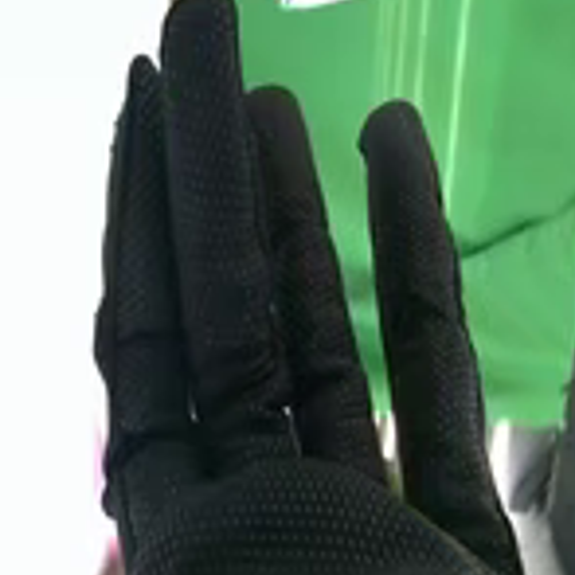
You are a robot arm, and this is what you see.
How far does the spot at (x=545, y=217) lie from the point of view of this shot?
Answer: 136.0cm.
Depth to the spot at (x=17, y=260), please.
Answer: 22.4cm.
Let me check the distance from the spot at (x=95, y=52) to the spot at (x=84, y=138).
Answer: 3.3cm.
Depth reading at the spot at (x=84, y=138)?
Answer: 27.4cm.
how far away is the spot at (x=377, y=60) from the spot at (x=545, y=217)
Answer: 61.4cm.
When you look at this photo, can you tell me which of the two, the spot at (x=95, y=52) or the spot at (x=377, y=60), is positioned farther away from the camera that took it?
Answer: The spot at (x=377, y=60).
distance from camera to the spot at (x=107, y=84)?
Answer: 29.7cm.
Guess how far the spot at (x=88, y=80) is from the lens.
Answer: 27.5cm.
